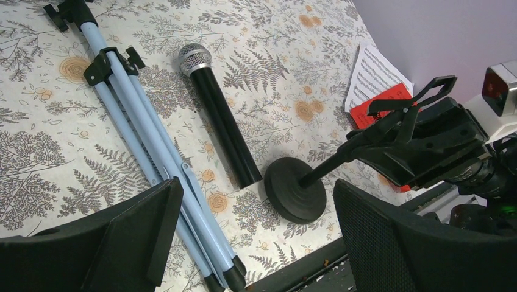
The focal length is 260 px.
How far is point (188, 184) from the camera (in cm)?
33.0
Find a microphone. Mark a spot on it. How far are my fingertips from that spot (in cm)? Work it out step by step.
Where the fingertips would meet: pixel (255, 181), depth ≈ 14.9 cm
Microphone: pixel (194, 57), depth ≈ 37.6 cm
Ahead = object depth − fingertip depth = 37.6 − 14.9 = 22.7 cm
Right of the fingertips ≈ -9.1 cm
Down from the fingertips ≈ -15.0 cm
Total distance = √(ahead² + right² + down²) = √(22.7² + (-9.1)² + (-15.0)²) = 28.7 cm
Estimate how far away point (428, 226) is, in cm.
7.7
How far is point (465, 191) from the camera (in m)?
0.343
